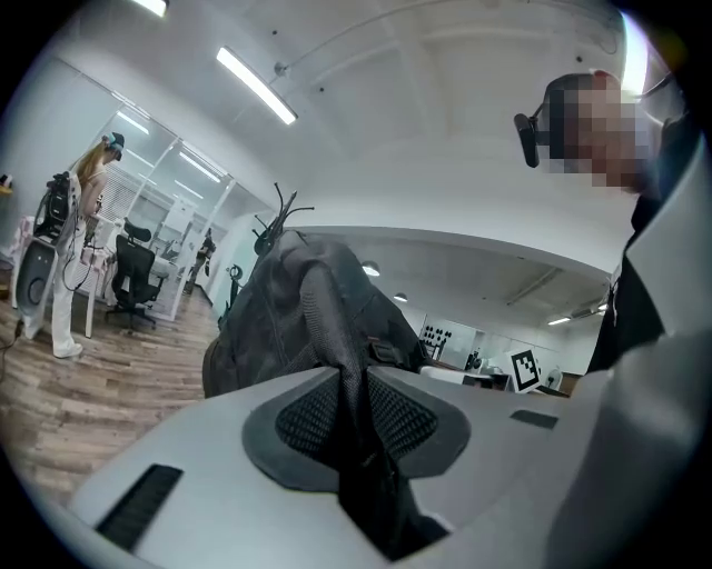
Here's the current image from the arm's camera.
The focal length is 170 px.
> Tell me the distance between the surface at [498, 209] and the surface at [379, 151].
2.00m
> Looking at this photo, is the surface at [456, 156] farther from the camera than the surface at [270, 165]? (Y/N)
N
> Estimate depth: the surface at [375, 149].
2.25m
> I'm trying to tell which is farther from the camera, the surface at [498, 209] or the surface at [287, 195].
The surface at [287, 195]
